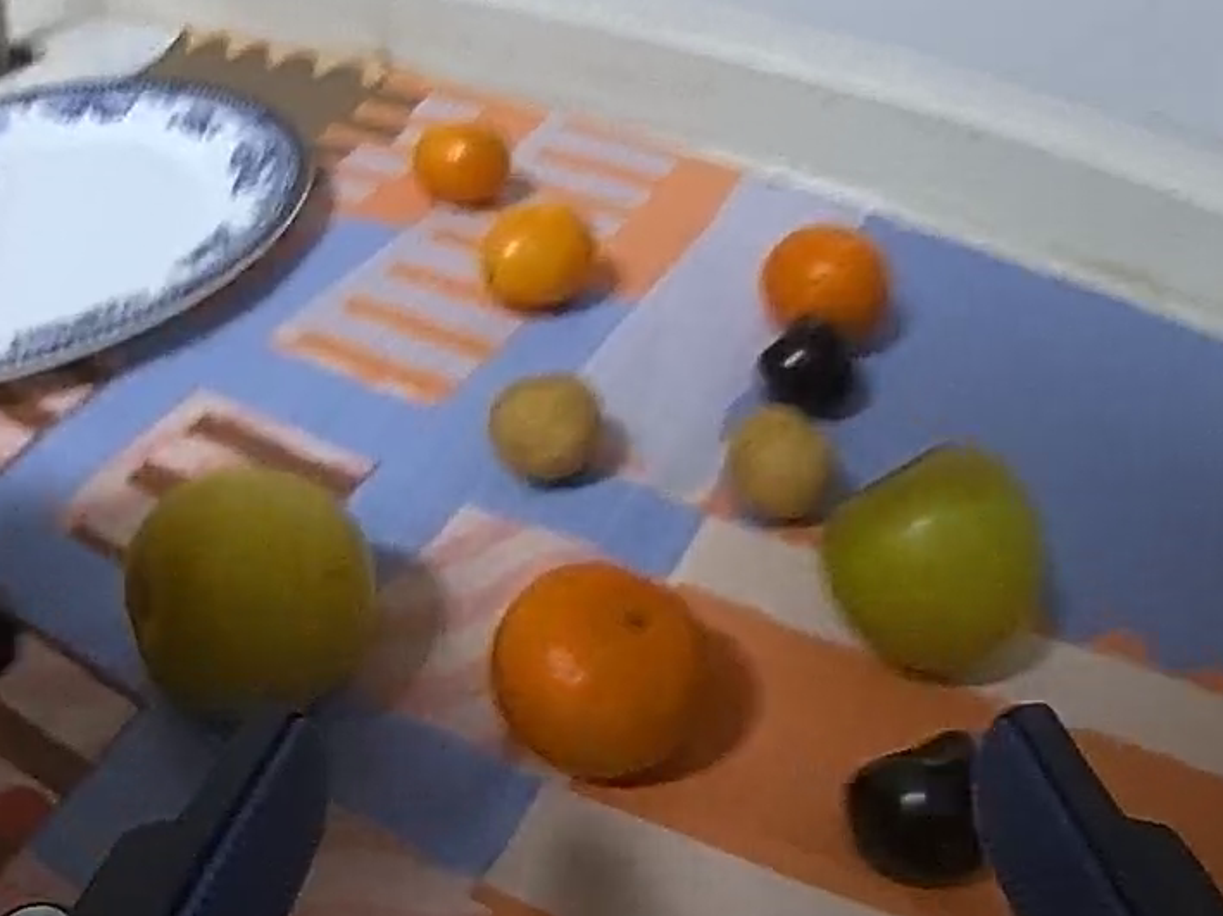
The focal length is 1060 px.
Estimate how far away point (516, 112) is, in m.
0.425
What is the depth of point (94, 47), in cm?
47.7
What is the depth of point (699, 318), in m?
0.326
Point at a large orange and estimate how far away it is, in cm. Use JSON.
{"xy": [597, 670], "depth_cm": 18.0}
